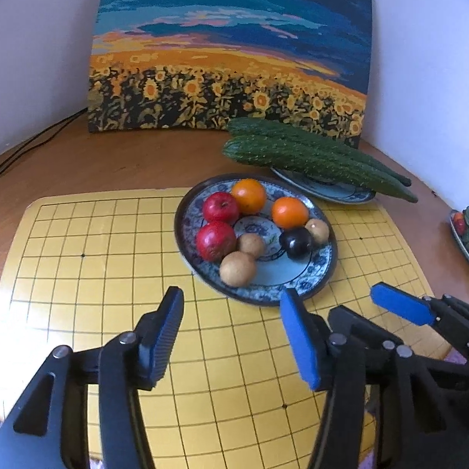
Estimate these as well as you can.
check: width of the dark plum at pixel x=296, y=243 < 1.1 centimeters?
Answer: Nope.
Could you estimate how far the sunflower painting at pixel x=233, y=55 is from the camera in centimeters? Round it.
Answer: About 29 centimeters.
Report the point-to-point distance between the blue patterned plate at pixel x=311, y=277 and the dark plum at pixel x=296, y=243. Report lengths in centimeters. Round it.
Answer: About 3 centimeters.
